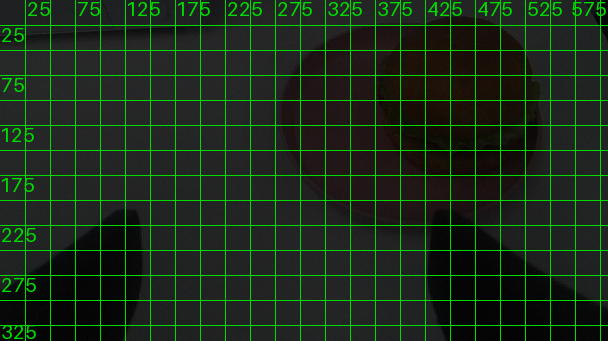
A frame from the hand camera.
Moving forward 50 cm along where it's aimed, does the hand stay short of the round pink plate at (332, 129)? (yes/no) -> No.
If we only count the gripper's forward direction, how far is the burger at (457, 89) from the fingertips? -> About 22 cm along the axis.
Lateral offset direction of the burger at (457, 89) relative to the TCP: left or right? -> The burger at (457, 89)? right.
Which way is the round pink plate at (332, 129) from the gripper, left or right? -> It's right for the round pink plate at (332, 129).
